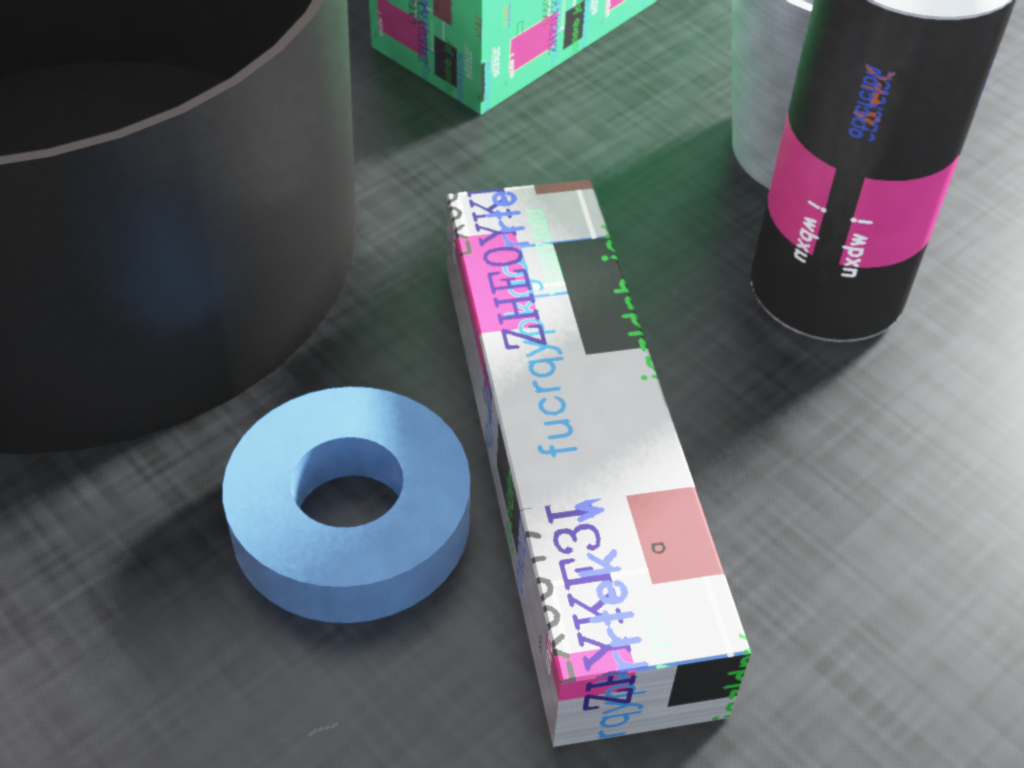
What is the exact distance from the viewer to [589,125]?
0.523 metres

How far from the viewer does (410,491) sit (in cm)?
38.6

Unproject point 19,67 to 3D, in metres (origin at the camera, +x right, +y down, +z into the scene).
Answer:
(-0.191, -0.122, 0.525)

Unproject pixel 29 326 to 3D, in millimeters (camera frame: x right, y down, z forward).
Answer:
(-131, -16, 370)

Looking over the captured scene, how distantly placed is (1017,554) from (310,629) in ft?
0.680

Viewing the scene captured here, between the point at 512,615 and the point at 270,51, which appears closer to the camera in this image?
the point at 270,51

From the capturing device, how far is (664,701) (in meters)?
0.348

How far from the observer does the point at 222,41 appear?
516mm

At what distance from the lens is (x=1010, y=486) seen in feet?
1.368

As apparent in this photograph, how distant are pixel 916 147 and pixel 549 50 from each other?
0.191 metres

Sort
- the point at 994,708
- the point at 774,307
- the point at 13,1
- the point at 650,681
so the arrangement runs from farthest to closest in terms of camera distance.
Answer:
the point at 13,1 → the point at 774,307 → the point at 994,708 → the point at 650,681

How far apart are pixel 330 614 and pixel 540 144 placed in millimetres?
217

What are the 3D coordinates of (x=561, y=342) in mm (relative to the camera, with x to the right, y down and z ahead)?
(15, -12, 401)

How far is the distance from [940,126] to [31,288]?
0.253 m

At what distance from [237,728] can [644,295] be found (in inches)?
7.88

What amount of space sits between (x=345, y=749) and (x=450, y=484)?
0.079 m

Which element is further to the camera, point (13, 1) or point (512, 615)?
point (13, 1)

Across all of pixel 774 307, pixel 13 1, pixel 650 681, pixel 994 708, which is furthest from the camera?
pixel 13 1

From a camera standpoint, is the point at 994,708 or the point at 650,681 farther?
the point at 994,708

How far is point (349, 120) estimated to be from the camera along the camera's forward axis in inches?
17.08

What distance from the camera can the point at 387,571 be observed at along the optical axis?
0.368 meters

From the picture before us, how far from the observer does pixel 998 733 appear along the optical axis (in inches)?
14.31

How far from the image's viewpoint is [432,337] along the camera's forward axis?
449 mm
